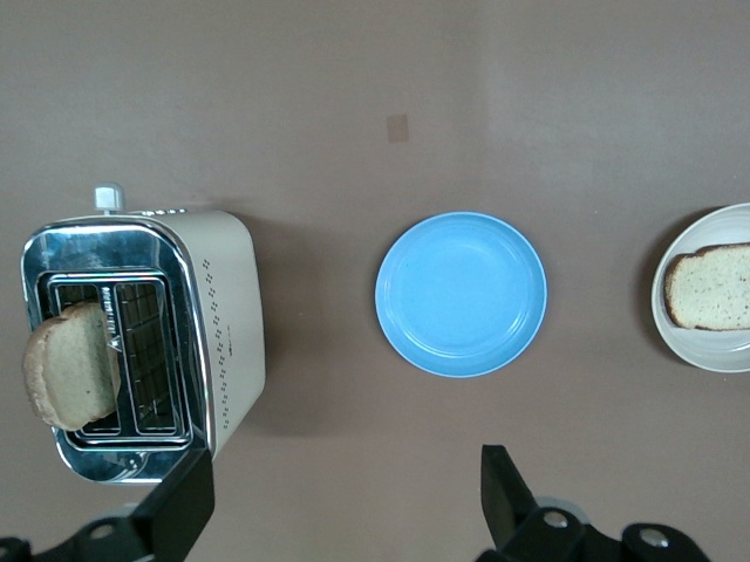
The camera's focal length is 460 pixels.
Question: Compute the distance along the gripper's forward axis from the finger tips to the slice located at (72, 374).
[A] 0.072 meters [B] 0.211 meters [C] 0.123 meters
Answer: [B] 0.211 meters

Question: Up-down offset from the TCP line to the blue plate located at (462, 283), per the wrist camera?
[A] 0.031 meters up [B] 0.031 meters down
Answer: [A] 0.031 meters up

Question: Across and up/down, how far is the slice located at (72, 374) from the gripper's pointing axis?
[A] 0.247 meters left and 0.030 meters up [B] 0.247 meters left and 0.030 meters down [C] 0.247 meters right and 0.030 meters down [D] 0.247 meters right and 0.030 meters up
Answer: [B] 0.247 meters left and 0.030 meters down

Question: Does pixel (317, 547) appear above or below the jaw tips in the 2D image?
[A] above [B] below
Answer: [B] below

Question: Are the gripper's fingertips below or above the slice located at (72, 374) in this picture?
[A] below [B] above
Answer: [A] below

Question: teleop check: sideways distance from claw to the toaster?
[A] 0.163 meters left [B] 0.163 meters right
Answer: [A] 0.163 meters left

